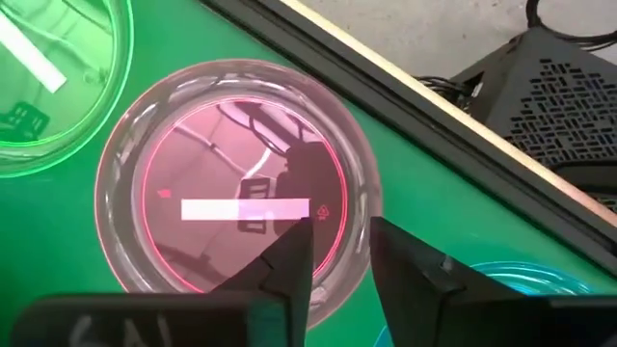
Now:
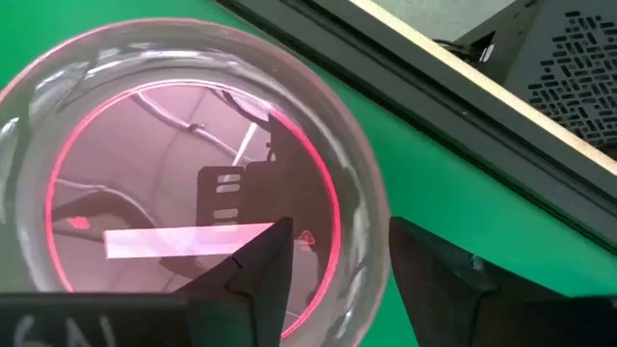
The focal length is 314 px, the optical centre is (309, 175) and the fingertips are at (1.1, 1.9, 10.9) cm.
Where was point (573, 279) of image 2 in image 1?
[521, 256]
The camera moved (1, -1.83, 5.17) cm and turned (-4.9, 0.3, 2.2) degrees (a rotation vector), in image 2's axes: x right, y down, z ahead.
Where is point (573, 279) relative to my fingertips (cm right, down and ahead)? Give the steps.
Same point in image 1: (521, 256)
Lens distortion: small
Corrected for the turn = (521, 256) rotated by (4.9, -0.3, -2.2) degrees = (517, 220)
Disparity in y = 220 - 279 = -59 px
Pixels from centre = 220 - 175 = 45 px
Depth = (focal length * move down - pixels from centre * move ahead) / disparity = (314 * (-1.83) - 45 * 5.17) / (-59) = (-574.62 - 232.65) / (-59) = -807.27 / (-59) = 13.7 cm
Right of the camera ≈ 11.7 cm
Down from the camera ≈ 4.6 cm
Offset = (right, down, depth) - fingertips = (11.7, 4.6, 13.7) - (1.1, 1.9, 10.9) = (10.6, 2.7, 2.8) cm
Between the fingers? no
